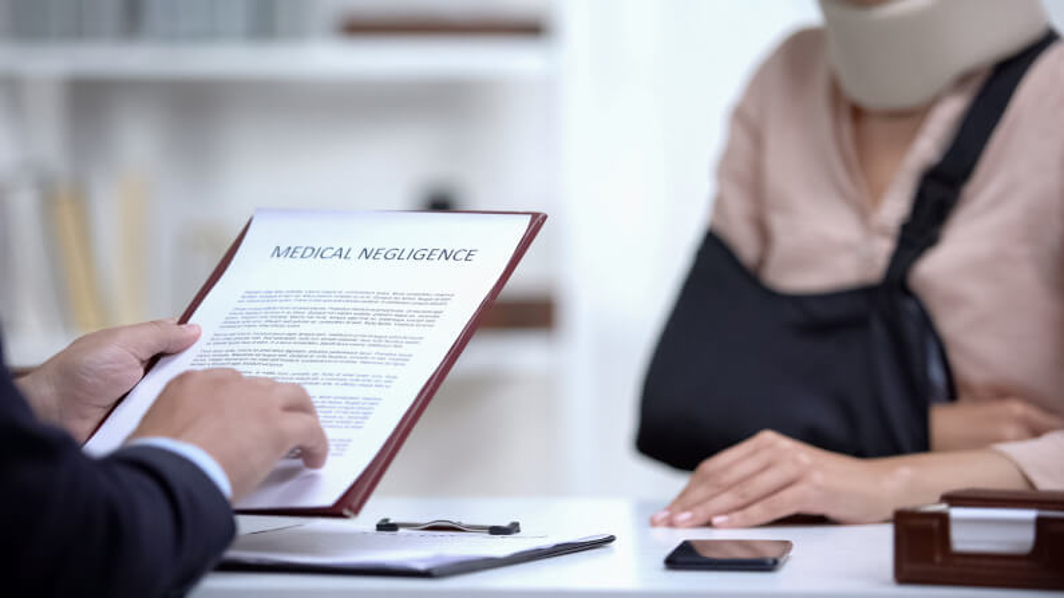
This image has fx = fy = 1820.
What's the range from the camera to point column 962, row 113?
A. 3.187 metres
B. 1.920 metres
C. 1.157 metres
B
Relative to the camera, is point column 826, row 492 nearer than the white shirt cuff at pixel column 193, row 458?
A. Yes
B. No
B
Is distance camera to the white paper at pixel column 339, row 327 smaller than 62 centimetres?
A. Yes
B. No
B
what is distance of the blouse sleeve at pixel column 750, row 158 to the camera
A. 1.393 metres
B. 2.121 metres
B
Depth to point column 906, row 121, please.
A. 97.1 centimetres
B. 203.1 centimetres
B
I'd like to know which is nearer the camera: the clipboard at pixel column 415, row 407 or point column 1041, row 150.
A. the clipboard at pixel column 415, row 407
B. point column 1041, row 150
A
